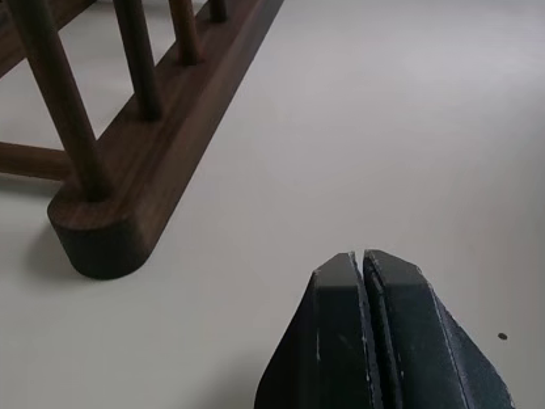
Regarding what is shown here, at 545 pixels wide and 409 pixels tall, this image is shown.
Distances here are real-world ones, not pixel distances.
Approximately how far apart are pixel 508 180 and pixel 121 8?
5.18 inches

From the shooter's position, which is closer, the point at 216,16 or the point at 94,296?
the point at 94,296

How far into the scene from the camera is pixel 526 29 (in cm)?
25.6

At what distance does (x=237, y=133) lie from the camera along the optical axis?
0.632ft

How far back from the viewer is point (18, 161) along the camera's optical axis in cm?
16.3

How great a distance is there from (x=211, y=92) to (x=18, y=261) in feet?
0.271

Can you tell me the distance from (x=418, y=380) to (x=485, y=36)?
0.233 metres

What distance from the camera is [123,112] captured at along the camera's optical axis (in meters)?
0.166

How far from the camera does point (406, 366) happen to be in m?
0.062

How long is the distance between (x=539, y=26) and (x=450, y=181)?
0.146 meters

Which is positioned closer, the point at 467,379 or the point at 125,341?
the point at 467,379

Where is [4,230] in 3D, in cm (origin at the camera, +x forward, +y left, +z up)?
(15.6, 7.8, -0.8)

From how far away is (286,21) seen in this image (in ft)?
0.851

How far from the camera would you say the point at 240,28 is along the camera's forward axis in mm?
212

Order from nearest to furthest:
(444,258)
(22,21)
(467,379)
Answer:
1. (467,379)
2. (22,21)
3. (444,258)

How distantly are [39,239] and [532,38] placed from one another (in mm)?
237

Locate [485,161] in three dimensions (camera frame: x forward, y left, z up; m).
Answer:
(0.177, -0.075, 0.015)

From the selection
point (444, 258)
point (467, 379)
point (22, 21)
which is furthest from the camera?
point (444, 258)

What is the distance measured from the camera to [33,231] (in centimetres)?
15.6

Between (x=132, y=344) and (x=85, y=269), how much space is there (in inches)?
1.01

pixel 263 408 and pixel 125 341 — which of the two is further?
pixel 125 341

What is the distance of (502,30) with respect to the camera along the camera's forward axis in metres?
0.254

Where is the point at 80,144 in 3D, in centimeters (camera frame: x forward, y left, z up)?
(12.7, 4.6, 1.4)
